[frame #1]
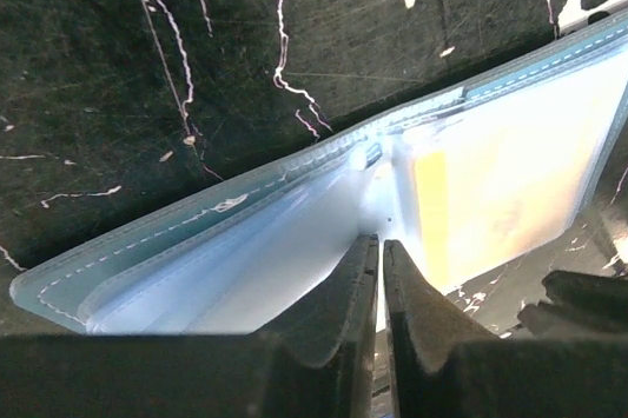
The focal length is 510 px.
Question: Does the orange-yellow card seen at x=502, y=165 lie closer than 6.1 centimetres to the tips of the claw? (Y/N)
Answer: Y

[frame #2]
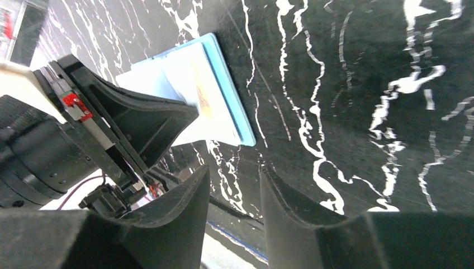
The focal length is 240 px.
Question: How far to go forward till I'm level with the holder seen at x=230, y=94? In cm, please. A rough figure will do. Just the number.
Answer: 8

